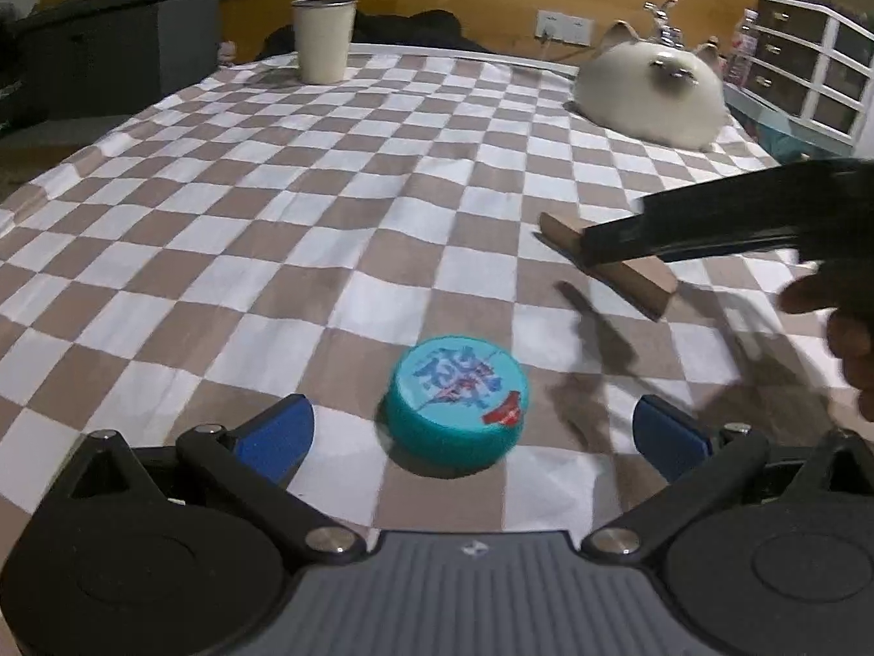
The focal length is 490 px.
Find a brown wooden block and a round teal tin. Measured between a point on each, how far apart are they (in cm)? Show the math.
Brown wooden block: pixel (644, 282), depth ≈ 22.8 cm
Round teal tin: pixel (458, 394), depth ≈ 15.4 cm
Difference in the image plane ≈ 9.6 cm
Depth difference = 22.8 − 15.4 = 7.4 cm
Distance = √(difference in the image plane² + depth difference²) = √(9.6² + 7.4²) = 12.1 cm
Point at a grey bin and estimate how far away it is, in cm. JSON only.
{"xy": [116, 51], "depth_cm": 96.3}
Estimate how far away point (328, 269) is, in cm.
22.7
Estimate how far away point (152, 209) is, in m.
0.256
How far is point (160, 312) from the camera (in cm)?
18.6
